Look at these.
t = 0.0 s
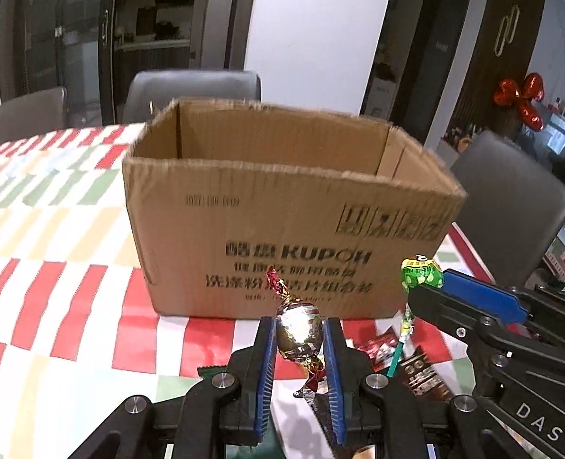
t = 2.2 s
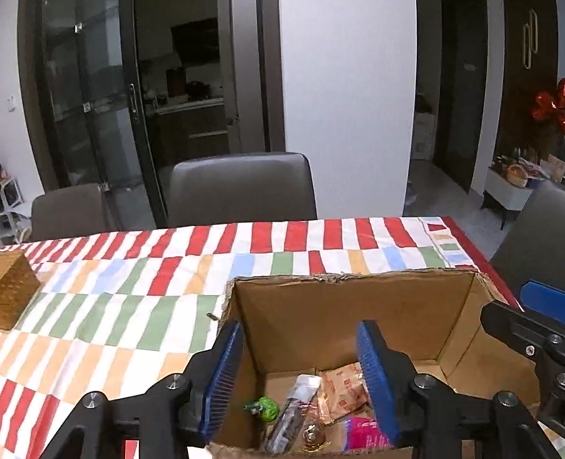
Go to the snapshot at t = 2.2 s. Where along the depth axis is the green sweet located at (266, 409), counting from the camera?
About 25.1 cm.
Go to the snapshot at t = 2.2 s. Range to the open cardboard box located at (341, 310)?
The camera is 25.6 cm from the open cardboard box located at (341, 310).
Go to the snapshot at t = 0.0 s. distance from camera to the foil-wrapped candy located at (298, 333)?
I'd say 12.1 cm.
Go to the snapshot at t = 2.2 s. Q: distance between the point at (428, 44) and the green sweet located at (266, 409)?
Looks like 394.6 cm.
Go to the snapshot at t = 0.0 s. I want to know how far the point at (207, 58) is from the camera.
133.3 cm, roughly.
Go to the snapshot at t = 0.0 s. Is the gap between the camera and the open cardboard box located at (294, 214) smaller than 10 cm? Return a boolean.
false
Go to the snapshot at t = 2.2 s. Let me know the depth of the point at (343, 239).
The depth is 55.8 cm.
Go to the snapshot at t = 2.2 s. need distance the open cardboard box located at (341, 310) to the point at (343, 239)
Roughly 31.4 cm in a straight line.
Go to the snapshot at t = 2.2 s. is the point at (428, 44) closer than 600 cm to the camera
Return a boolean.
true
